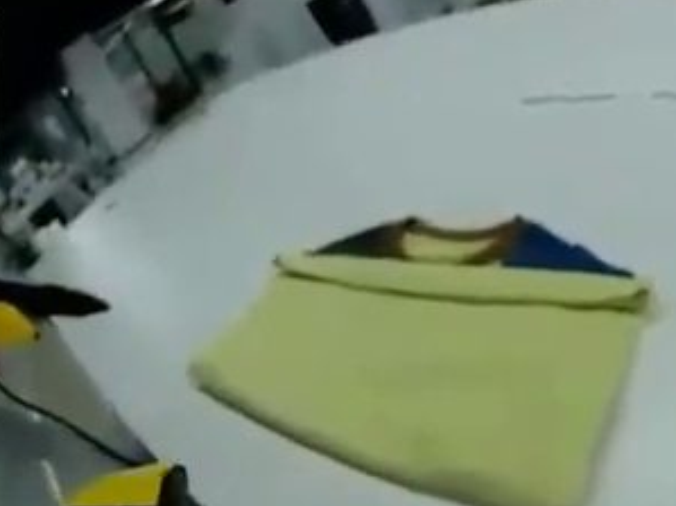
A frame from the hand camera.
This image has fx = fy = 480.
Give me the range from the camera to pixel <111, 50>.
About 20.7 ft.
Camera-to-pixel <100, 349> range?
I'd say 2.1 ft.
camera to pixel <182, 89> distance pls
Its depth is about 23.3 ft.
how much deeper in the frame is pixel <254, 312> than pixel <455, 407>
Roughly 0.7 ft.
